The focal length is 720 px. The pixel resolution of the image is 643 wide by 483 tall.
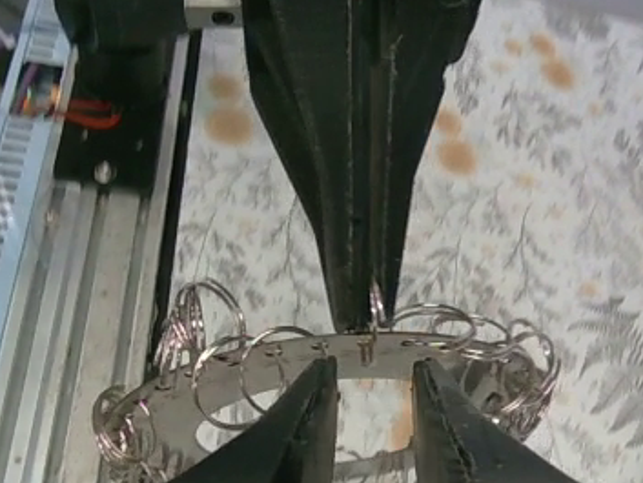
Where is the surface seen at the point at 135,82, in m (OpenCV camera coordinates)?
(-0.138, -0.118, 0.553)

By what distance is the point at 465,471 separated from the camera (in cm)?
8.4

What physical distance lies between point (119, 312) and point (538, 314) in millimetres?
325

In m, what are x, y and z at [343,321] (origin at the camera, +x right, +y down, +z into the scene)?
(0.005, 0.019, 0.166)

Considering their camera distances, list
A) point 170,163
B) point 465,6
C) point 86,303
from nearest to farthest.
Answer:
point 465,6, point 86,303, point 170,163

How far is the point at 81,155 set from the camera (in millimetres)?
543

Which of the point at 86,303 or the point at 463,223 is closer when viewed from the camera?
the point at 86,303

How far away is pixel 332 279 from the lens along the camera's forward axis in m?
0.164

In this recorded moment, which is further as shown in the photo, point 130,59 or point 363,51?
point 130,59

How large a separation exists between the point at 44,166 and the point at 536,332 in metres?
0.386

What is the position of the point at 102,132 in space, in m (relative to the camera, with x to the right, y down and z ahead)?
(-0.164, -0.081, 0.557)

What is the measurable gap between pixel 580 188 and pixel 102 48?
42.6 centimetres

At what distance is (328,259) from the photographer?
164mm

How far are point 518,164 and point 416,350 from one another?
0.517 metres

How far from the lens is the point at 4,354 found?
0.464 metres

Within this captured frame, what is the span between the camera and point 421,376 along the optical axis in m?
0.128

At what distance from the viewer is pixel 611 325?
584mm

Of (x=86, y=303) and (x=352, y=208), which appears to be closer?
(x=352, y=208)

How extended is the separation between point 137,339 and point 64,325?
48mm

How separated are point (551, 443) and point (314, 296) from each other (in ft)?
0.689

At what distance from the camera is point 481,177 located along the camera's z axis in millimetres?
633

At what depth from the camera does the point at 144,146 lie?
560mm

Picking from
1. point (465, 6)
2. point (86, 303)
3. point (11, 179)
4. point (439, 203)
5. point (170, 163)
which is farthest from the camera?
point (439, 203)
